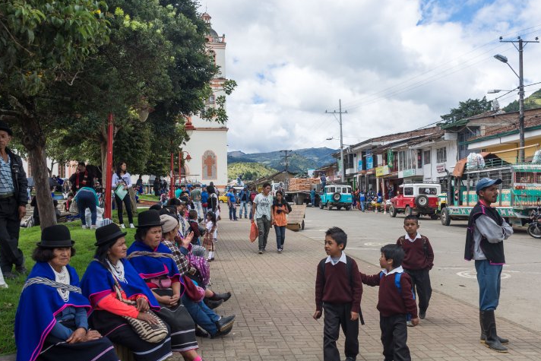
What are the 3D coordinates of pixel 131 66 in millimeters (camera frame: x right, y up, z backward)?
(-2553, 2087, -10256)

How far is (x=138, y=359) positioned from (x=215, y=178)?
66756 mm

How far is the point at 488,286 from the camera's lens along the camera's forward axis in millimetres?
5780

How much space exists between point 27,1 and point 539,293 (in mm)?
8416

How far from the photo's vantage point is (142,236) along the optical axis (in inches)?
196

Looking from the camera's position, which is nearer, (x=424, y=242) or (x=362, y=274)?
(x=362, y=274)

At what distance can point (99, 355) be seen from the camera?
3.82 m

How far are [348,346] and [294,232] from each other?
50.7ft

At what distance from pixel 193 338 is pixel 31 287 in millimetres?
1404

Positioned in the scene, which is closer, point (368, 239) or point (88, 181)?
point (88, 181)

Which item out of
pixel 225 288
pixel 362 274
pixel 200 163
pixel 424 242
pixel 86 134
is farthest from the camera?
pixel 200 163

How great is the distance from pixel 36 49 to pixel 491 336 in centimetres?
564

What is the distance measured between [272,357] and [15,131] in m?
9.89

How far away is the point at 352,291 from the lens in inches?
193

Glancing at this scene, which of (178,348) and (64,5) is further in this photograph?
(64,5)

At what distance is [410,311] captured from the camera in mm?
4887

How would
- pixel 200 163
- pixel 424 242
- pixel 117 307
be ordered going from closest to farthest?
pixel 117 307 < pixel 424 242 < pixel 200 163

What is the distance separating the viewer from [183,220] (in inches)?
360

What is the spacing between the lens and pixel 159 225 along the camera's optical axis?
4990 mm

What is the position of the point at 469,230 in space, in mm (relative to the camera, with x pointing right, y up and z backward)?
(2166, -545, -5966)

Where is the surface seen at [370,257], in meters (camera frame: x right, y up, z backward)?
(2.47, -1.89, -13.60)

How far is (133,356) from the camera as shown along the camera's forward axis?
15.0 ft

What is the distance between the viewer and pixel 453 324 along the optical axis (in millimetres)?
6893
